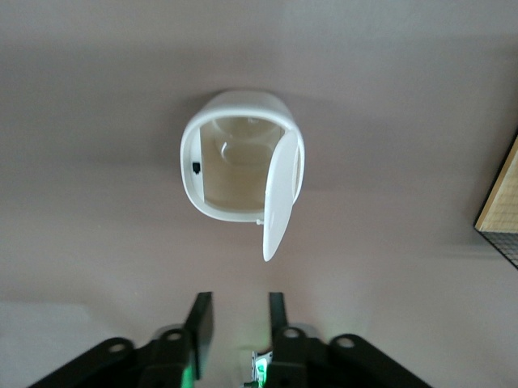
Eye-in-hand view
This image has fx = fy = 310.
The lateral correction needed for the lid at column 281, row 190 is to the right.
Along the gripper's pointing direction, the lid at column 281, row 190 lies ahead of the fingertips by 134 millimeters.
